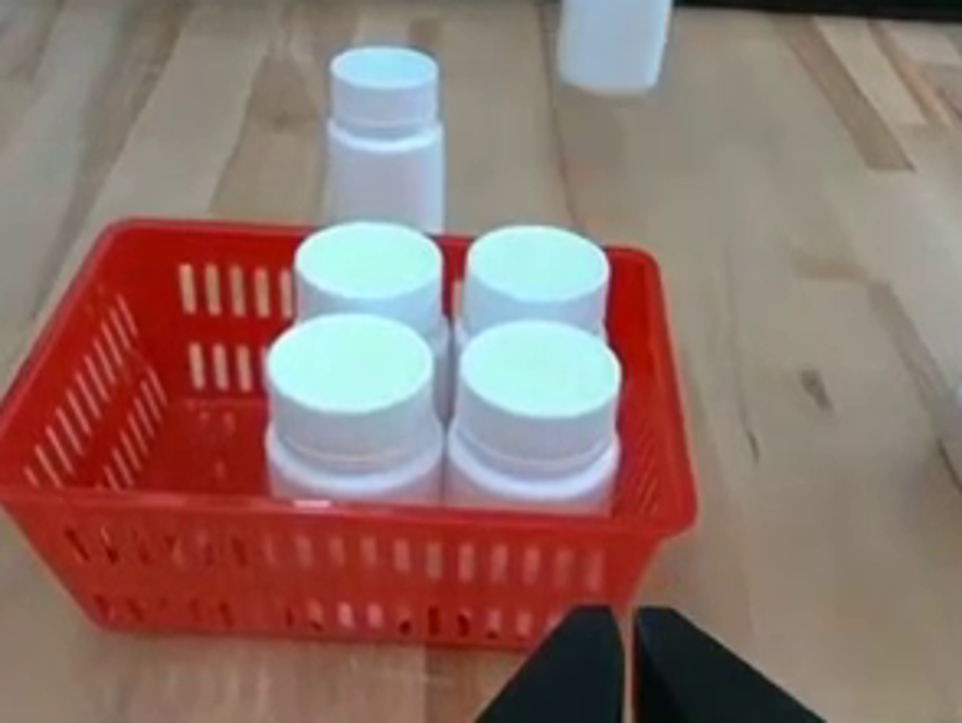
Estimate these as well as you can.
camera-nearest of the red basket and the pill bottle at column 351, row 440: The pill bottle
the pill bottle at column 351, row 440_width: 1.3 in
